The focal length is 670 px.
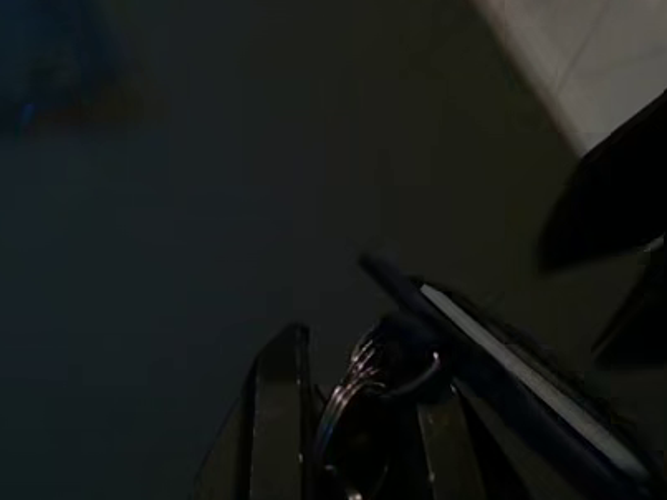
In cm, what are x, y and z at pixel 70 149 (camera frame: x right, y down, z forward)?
(-9.0, -3.4, 22.4)

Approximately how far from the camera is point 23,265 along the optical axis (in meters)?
0.21

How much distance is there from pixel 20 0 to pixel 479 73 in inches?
8.65

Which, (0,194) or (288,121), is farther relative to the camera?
(288,121)

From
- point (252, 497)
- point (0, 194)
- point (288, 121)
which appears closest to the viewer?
point (252, 497)

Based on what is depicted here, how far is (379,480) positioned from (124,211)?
6.88 inches

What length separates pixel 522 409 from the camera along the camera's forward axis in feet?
0.27

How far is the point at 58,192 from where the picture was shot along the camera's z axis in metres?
0.22

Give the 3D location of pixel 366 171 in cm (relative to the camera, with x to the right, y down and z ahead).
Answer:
(1.5, -3.4, 29.6)

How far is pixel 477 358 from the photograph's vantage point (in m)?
0.09

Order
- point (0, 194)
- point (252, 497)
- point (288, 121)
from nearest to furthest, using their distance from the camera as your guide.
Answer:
1. point (252, 497)
2. point (0, 194)
3. point (288, 121)

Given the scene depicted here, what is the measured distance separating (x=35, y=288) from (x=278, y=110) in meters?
0.12

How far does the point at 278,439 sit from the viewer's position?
0.08m

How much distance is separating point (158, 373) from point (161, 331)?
0.049 ft

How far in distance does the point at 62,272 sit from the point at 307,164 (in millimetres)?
109

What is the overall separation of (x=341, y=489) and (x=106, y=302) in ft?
0.55

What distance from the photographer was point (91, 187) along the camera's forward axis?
227mm

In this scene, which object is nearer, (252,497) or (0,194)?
(252,497)

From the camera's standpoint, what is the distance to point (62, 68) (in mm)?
223

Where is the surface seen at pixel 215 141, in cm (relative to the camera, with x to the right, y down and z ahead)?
(-4.5, -4.1, 25.5)

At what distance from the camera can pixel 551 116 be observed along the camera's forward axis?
0.38 meters

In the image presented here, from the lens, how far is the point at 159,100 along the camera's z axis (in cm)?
24.2

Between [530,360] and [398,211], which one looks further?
[398,211]
